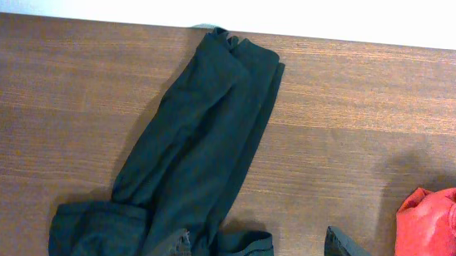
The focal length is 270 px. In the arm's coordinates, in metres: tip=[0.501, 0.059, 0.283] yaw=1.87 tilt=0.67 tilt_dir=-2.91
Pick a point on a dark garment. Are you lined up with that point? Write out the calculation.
Dark garment: pixel (180, 179)
Spot straight below the gripper: (247, 212)
Offset right in the picture: about -0.091 m
Offset up in the picture: about 0.045 m
Picture right, in the arm's axes = (cos(yaw), sin(yaw)) = (cos(1.87), sin(1.87)) = (-0.295, 0.956)
Picture up, in the arm's axes = (-sin(yaw), cos(yaw)) = (-0.956, -0.295)
Move = offset right * picture right + offset up * picture up = -0.091 * (-0.295, 0.956) + 0.045 * (-0.956, -0.295) = (-0.016, -0.100) m
Goal = tip + move = (0.501, 0.059) + (-0.016, -0.100) = (0.485, -0.041) m
Length of the move = sqrt((-0.016)^2 + (-0.100)^2) = 0.101 m
Lined up (within 0.02 m)? 0.101 >= 0.02, so no
